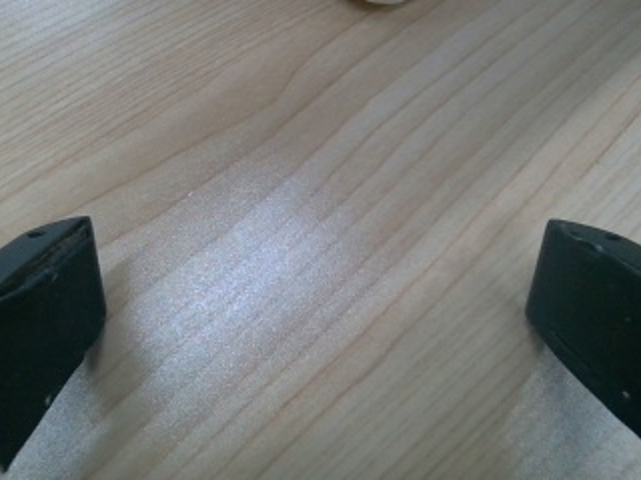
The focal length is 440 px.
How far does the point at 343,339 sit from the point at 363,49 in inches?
3.41

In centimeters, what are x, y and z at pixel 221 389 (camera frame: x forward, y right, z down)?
(9.1, -2.1, 3.2)

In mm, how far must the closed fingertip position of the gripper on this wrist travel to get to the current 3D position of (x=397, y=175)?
27

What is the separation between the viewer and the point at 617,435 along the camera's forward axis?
0.309 feet

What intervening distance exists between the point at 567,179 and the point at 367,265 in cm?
6.0

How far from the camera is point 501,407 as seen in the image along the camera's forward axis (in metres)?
0.094

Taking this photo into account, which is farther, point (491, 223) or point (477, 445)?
point (491, 223)

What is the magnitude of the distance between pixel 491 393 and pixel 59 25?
0.155m

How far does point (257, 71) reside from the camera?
0.125 m

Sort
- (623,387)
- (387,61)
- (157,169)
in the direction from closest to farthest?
(623,387) → (157,169) → (387,61)

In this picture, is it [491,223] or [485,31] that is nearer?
[491,223]

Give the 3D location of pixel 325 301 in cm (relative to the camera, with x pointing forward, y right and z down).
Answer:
(10.0, 0.1, 1.4)

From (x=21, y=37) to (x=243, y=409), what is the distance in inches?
4.93

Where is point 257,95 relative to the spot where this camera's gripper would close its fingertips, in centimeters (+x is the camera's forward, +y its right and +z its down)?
(0.9, -1.9, -4.3)

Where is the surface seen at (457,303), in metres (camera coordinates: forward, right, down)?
(0.103, 0.031, 0.015)

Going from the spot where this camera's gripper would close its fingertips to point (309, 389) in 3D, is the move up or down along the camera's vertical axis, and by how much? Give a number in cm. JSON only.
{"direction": "down", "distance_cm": 3.0}

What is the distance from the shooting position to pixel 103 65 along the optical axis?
12.1 cm

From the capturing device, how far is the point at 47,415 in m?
0.086

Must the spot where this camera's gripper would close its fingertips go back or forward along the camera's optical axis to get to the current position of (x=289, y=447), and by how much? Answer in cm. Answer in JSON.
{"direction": "back", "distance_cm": 2.4}

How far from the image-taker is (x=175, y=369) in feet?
0.299

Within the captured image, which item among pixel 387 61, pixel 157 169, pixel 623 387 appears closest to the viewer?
pixel 623 387

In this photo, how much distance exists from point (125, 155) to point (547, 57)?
126mm

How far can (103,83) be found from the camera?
4.68 inches

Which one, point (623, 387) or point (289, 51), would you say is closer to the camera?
point (623, 387)

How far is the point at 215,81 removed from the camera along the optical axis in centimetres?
12.2

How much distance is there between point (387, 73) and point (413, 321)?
7.3 cm

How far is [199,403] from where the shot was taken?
0.089 metres
